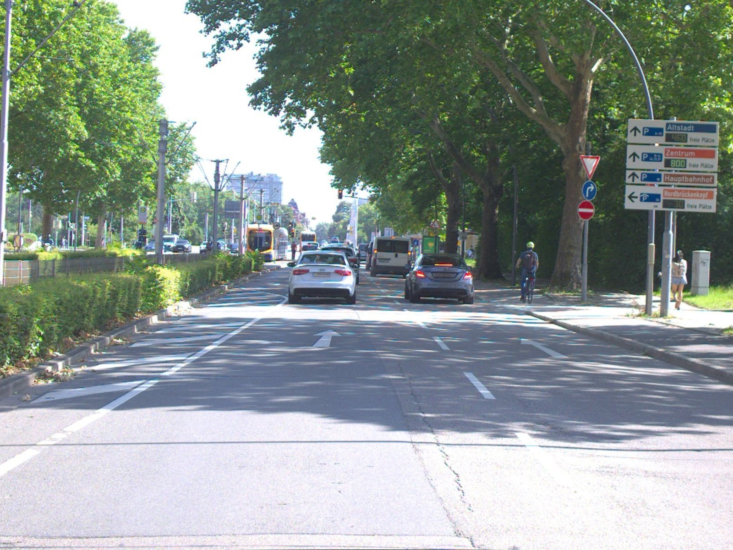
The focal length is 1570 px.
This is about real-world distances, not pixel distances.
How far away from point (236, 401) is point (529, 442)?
3.96 meters

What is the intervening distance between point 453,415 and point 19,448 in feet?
15.1

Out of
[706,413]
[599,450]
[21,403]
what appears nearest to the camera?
[599,450]

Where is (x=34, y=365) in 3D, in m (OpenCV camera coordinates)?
(-3.87, 1.04, 18.26)

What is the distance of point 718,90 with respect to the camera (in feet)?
139

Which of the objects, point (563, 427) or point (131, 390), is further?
point (131, 390)

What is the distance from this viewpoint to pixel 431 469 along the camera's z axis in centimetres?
1147

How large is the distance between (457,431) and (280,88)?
40.6m

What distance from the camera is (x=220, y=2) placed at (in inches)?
2060

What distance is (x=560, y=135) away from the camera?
2144 inches

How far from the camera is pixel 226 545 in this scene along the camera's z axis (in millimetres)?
8481

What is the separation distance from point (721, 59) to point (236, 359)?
2427 cm

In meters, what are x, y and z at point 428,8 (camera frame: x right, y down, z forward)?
(1.80, -7.75, 45.96)

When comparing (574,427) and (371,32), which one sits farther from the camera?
(371,32)

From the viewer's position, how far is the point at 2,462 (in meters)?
11.7

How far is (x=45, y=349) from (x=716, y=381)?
934 centimetres

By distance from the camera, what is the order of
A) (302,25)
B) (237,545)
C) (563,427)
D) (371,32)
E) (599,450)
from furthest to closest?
(371,32), (302,25), (563,427), (599,450), (237,545)

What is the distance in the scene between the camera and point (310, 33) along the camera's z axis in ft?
166

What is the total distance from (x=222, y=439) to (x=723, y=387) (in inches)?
399

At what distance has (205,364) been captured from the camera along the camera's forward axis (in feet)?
70.5

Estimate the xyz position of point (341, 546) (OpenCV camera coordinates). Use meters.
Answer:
(-0.13, 1.45, 8.44)

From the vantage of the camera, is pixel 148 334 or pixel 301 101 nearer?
pixel 148 334

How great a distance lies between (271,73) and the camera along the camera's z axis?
179ft
